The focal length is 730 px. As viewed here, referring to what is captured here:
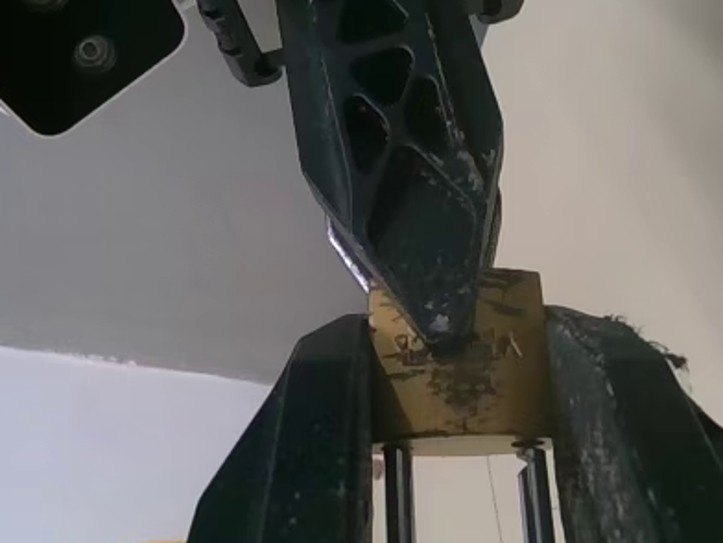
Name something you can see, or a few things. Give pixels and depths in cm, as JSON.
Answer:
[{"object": "brass padlock", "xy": [460, 361], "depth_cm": 9.0}]

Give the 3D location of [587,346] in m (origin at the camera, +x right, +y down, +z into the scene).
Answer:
(0.025, 0.008, 0.079)

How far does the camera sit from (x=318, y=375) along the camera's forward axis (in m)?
0.078

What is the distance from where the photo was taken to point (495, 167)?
0.093 meters

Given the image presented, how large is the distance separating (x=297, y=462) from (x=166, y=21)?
11.5cm

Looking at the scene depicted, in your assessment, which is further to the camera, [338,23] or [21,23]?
[21,23]

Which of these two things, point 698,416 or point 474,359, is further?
point 474,359

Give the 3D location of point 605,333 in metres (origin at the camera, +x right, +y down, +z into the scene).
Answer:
(0.028, 0.007, 0.082)

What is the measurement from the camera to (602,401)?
7.2cm

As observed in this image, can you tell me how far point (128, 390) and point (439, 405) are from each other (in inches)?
35.48

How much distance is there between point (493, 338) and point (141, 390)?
905 millimetres

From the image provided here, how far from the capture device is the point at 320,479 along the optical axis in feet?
0.214

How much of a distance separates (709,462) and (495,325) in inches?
1.32

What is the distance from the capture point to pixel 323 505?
0.206ft

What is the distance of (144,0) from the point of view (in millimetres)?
148

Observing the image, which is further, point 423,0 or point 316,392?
point 423,0

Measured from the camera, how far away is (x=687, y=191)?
0.250m

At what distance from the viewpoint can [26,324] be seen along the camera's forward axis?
34.35 inches
